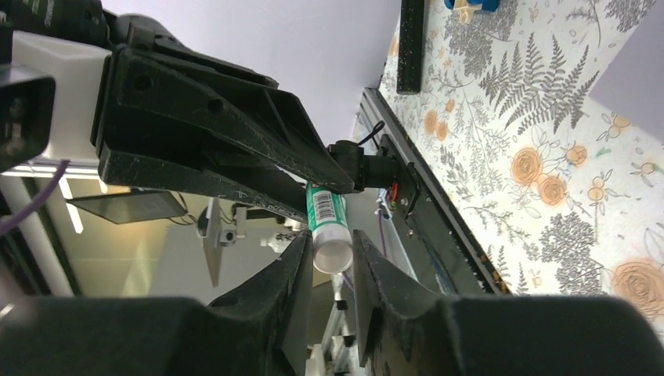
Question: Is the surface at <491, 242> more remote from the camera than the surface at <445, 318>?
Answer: yes

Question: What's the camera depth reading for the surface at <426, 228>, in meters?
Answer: roughly 0.539 meters

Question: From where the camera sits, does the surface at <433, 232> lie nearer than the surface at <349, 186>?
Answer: no

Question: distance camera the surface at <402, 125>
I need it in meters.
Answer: roughly 0.648 meters

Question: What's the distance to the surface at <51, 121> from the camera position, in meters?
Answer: roughly 0.160 meters

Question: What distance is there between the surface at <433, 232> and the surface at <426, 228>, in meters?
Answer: roughly 0.021 meters

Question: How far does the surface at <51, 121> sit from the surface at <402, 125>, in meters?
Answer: roughly 0.563 meters

